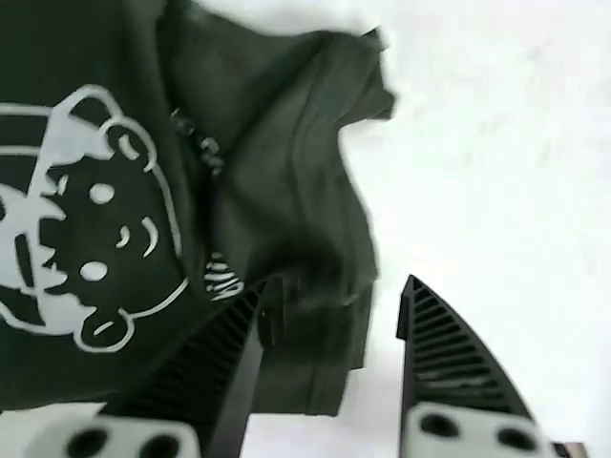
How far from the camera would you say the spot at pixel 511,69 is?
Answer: Somewhere near 19.4 cm.
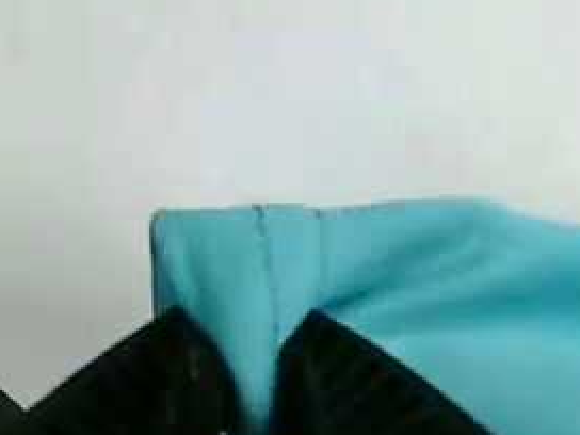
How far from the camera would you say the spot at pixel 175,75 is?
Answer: Somewhere near 43.5 cm.
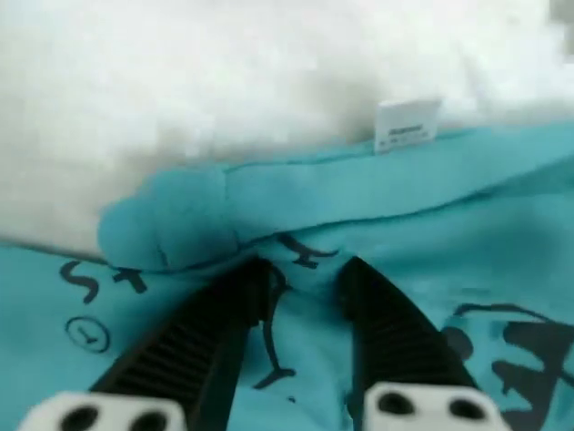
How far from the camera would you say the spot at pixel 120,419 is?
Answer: Somewhere near 7.0 cm.
